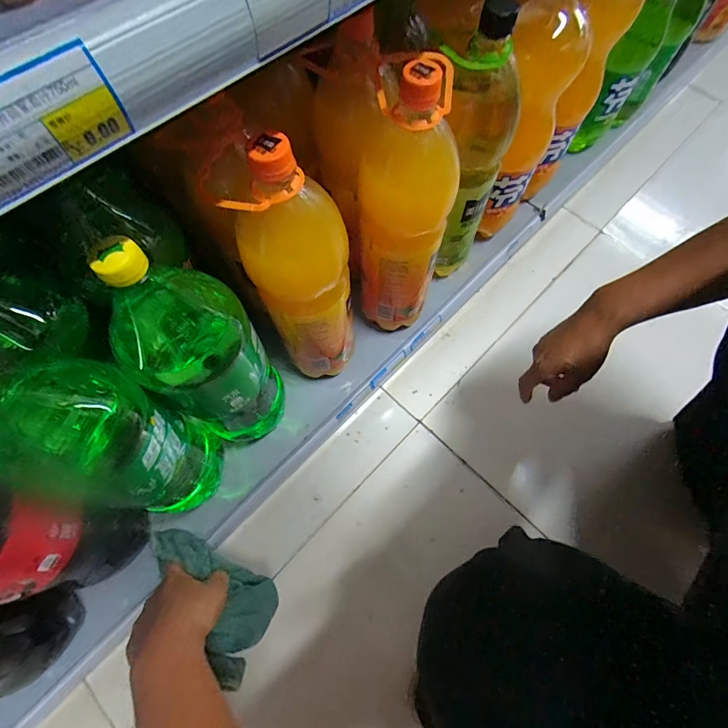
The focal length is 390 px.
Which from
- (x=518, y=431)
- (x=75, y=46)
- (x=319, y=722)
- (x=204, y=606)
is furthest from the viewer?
(x=518, y=431)

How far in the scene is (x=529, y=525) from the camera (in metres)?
0.594

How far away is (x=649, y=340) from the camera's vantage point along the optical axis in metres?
0.580

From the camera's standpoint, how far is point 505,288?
2.565 feet

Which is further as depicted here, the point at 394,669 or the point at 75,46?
the point at 394,669

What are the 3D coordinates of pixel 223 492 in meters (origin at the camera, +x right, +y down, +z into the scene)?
(-0.179, 0.164, 0.492)

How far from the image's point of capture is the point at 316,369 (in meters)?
0.507

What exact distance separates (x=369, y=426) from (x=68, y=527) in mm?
432

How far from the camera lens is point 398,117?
304 millimetres

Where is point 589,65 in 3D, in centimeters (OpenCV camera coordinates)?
(25.9, -34.2, 44.3)

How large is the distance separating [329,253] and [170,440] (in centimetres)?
21.5

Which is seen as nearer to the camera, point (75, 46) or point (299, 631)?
point (75, 46)

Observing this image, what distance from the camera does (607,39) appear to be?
41.8 centimetres

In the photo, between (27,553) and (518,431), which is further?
(518,431)

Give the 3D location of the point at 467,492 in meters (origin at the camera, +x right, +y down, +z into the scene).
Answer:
(0.167, 0.208, 0.623)

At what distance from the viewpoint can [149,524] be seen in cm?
45.6

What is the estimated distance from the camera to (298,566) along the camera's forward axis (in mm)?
593

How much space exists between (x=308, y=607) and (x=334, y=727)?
0.139 meters

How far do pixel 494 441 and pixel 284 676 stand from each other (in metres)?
0.464

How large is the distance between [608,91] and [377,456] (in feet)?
2.142

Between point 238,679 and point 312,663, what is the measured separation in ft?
0.684

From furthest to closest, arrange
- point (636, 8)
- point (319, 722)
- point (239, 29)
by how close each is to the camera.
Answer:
1. point (319, 722)
2. point (636, 8)
3. point (239, 29)

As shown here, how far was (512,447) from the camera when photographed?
65.4cm
